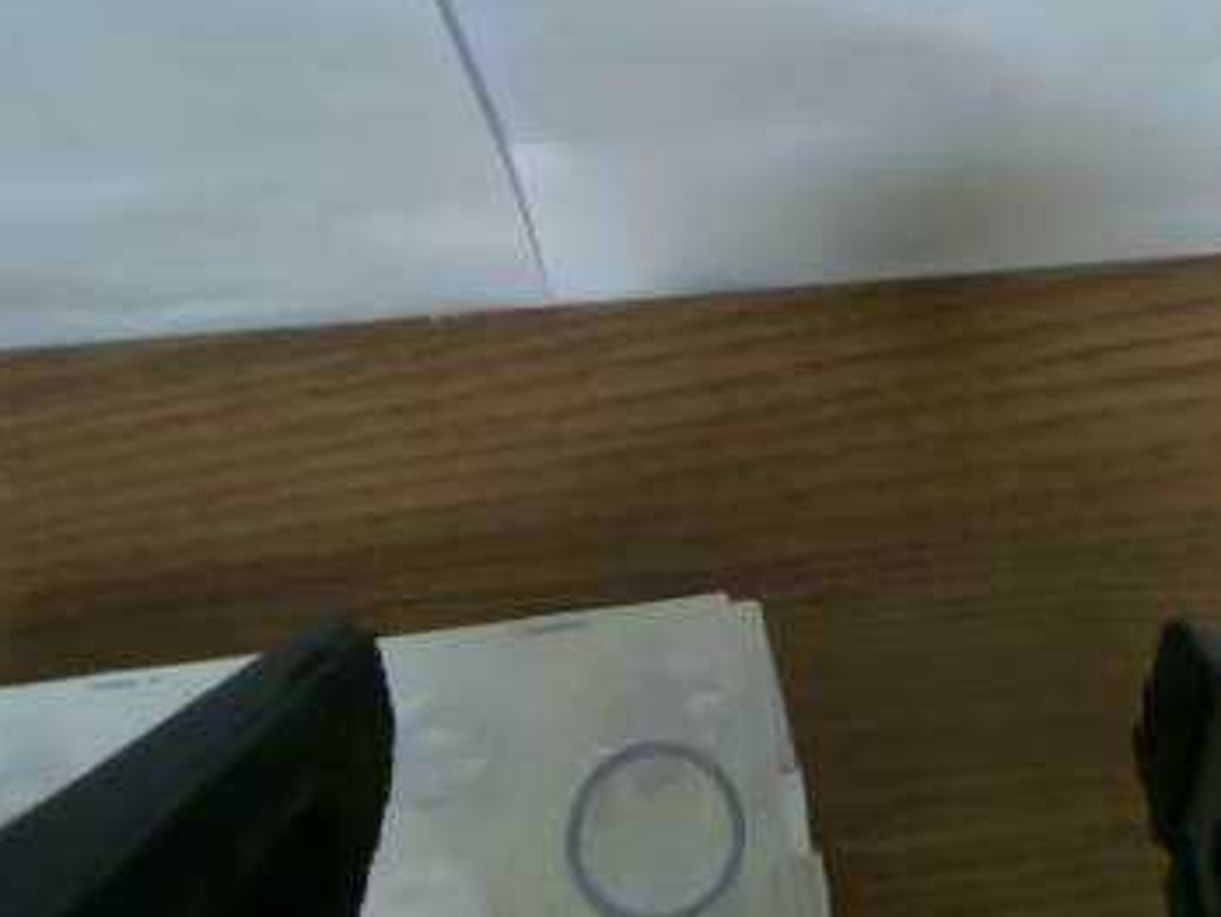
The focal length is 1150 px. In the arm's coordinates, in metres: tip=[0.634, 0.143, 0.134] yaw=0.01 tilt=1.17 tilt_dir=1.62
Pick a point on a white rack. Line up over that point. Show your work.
White rack: pixel (505, 726)
Going straight down, the gripper lands at: (803, 863)
Error right in the picture ≈ -0.041 m
Error up in the picture ≈ 0.016 m
Picture right, in the arm's axes = (cos(yaw), sin(yaw)) = (cos(0.01), sin(0.01)) = (1.000, 0.010)
Picture up, in the arm's axes = (-sin(yaw), cos(yaw)) = (-0.010, 1.000)
Move = error right × picture right + error up × picture up = -0.041 × (1.000, 0.010) + 0.016 × (-0.010, 1.000) = (-0.041, 0.016) m
Goal = tip + move = (0.634, 0.143) + (-0.041, 0.016) = (0.593, 0.159) m
Distance to move = √((-0.041)² + 0.016²) = 0.044 m
Lined up to begin with (within 0.02 m)? 0.044 ≥ 0.02, so no
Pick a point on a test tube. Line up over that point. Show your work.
Test tube: pixel (655, 827)
Going straight down, the gripper lands at: (803, 863)
Error right in the picture ≈ -0.019 m
Error up in the picture ≈ 0.004 m
Picture right, in the arm's axes = (cos(yaw), sin(yaw)) = (cos(0.01), sin(0.01)) = (1.000, 0.010)
Picture up, in the arm's axes = (-sin(yaw), cos(yaw)) = (-0.010, 1.000)
Move = error right × picture right + error up × picture up = -0.019 × (1.000, 0.010) + 0.004 × (-0.010, 1.000) = (-0.019, 0.004) m
Goal = tip + move = (0.634, 0.143) + (-0.019, 0.004) = (0.615, 0.147) m
Distance to move = √((-0.019)² + 0.004²) = 0.019 m
Lined up to begin with (within 0.02 m)? 0.019 < 0.02, so yes
